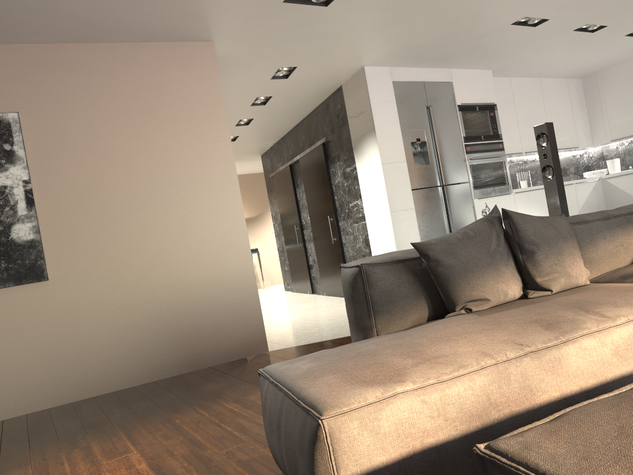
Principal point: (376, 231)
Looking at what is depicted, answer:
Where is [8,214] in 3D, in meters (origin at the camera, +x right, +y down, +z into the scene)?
(-2.46, -0.12, 3.64)

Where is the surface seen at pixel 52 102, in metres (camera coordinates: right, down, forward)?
(-2.28, -0.91, 3.82)

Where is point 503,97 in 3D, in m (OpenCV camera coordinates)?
(1.68, -1.77, 7.16)

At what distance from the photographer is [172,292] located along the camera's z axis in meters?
4.06

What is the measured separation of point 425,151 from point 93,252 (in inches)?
139

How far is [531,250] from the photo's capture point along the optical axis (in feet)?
7.25

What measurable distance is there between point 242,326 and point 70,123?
6.31 feet

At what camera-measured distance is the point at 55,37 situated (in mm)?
3760

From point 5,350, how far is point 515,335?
3507mm

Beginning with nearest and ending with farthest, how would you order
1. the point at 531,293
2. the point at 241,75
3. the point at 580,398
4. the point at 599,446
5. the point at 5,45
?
the point at 599,446 → the point at 580,398 → the point at 531,293 → the point at 5,45 → the point at 241,75

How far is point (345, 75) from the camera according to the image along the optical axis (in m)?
5.85

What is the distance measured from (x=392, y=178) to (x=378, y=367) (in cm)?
425

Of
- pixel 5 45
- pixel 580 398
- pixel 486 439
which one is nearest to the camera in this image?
pixel 486 439

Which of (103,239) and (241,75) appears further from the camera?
(241,75)

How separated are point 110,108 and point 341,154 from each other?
2977mm

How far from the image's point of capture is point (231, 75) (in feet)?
17.0

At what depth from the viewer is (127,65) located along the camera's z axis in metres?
4.04

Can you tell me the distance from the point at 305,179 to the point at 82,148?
4.04 m

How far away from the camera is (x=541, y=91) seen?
7.60 meters

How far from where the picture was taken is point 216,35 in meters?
4.21

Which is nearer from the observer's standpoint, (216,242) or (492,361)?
(492,361)

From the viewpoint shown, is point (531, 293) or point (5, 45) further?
point (5, 45)

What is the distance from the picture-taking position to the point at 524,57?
640cm
